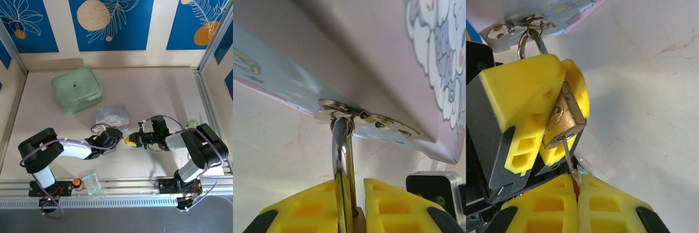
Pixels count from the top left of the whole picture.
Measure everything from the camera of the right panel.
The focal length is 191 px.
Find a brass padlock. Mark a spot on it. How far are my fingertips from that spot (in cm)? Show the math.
Where the fingertips would meet: pixel (577, 184), depth ≈ 9.4 cm
Brass padlock: pixel (564, 119), depth ≈ 9.2 cm
Ahead = object depth - fingertip depth = 9.2 - 9.4 = -0.2 cm
Right of the fingertips ≈ -0.6 cm
Down from the fingertips ≈ -3.2 cm
Total distance = sqrt(ahead^2 + right^2 + down^2) = sqrt((-0.2)^2 + (-0.6)^2 + (-3.2)^2) = 3.3 cm
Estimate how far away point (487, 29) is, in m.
0.10
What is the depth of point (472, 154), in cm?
11.8
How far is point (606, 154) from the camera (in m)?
0.20
